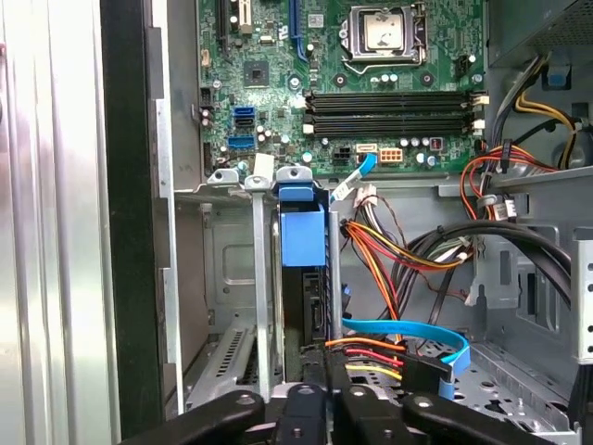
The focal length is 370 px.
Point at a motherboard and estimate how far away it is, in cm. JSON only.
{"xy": [316, 83], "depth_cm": 31.6}
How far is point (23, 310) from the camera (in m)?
0.338
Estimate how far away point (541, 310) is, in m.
0.321
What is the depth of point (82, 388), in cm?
34.1
